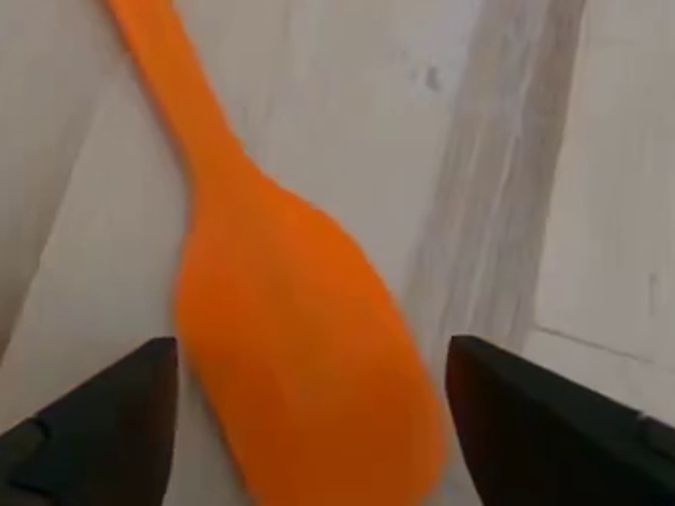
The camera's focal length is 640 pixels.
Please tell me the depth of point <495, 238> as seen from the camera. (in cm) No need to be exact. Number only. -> 14
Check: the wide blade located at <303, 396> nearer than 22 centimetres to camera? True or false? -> true
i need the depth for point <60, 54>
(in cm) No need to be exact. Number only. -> 12
